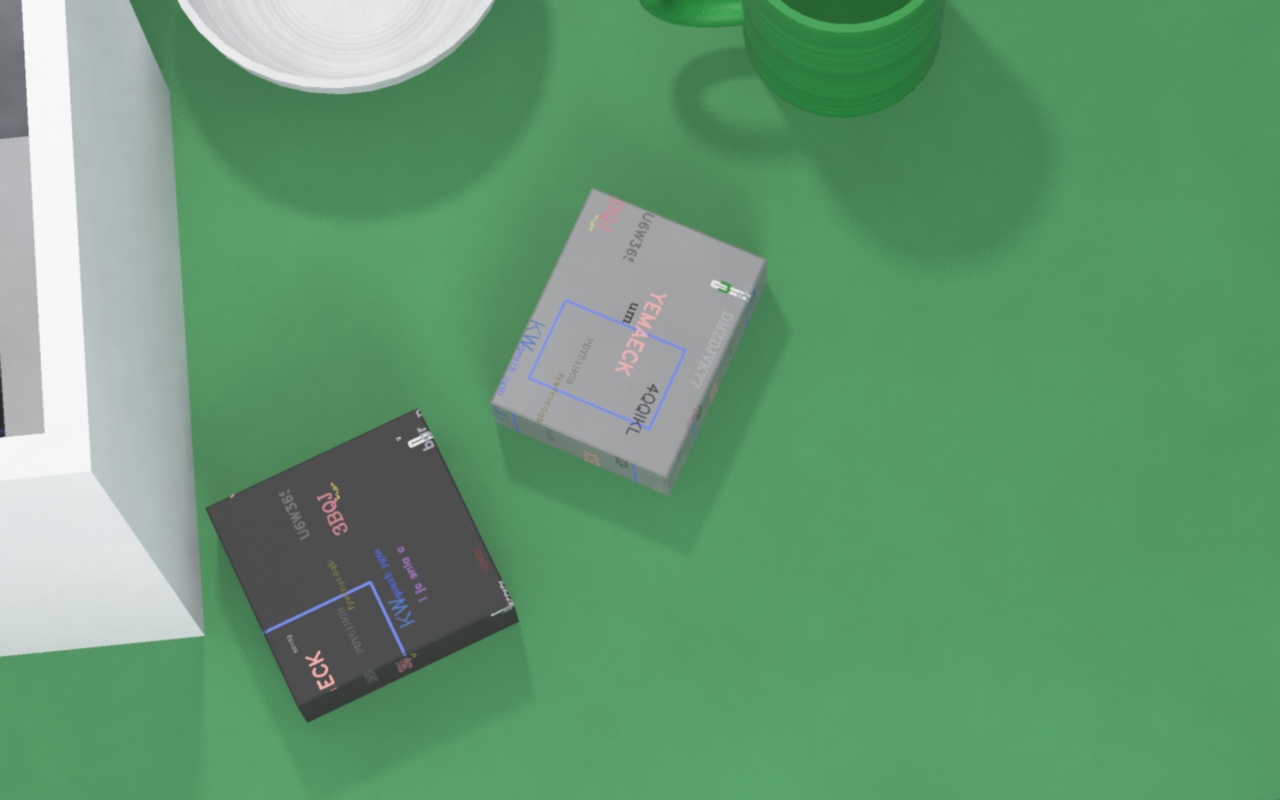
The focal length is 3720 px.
Compare the depth of the spot at (26, 535) and the spot at (354, 16). Which is farther? Reply in plain English. -> The spot at (354, 16) is farther.
Could you work out the distance between the box at (362, 565) and the spot at (824, 409) in metres? Reply in plain English. -> About 0.17 metres, straight-line.
Guess how far the box at (362, 565) is from the lens. In metres, please. Reply in plain English. -> That's 1.25 metres.
Tell me the distance from the viewpoint to the spot at (1033, 214). In metres, please. Reply in plain English. -> Somewhere near 1.31 metres.
I'd like to know the distance between the spot at (759, 415) and the spot at (26, 535). In metres, please. Reply in plain English. -> It comes to 0.28 metres.
What's the spatial distance between the spot at (354, 16) and the spot at (751, 40) in metres? Reply in plain English. -> About 0.14 metres apart.
How far away does the spot at (824, 409) sit from the point where this was shot in metres? Reply in plain English. -> The spot at (824, 409) sits about 1.29 metres away.
